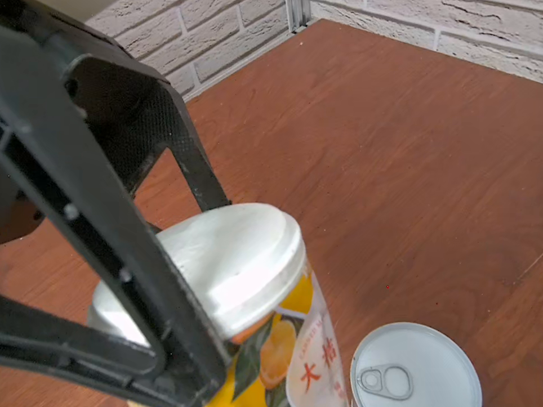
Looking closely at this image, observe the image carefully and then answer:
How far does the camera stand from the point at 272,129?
548 mm

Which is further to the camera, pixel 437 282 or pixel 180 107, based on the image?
pixel 437 282

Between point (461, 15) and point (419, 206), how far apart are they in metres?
0.317

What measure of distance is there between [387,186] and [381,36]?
32.9 cm

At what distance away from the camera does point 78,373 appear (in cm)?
7.8

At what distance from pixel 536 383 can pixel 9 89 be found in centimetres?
35.4

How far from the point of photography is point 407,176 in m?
0.442

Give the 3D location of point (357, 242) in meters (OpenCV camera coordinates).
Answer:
(0.085, 0.039, 0.392)

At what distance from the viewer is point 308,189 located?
455 mm

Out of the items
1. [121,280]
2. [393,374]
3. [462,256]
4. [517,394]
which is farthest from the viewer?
[462,256]

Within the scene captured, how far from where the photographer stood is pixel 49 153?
62 millimetres

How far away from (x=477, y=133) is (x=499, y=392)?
285 millimetres

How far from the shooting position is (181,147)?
0.471 feet

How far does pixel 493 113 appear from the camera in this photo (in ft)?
1.600

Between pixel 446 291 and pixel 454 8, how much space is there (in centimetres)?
41.5

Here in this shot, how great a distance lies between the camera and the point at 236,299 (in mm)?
84

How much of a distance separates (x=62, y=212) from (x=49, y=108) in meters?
0.018

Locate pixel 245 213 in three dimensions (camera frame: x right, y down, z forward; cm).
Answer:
(-0.9, 0.3, 11.9)

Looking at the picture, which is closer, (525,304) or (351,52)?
(525,304)

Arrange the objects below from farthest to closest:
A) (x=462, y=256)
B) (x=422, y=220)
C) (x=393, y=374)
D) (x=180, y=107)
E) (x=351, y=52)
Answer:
1. (x=351, y=52)
2. (x=422, y=220)
3. (x=462, y=256)
4. (x=393, y=374)
5. (x=180, y=107)

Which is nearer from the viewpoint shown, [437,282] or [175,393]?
[175,393]

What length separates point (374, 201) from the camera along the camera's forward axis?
0.426m

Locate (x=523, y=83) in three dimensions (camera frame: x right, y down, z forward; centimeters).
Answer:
(31.3, -13.9, 51.4)
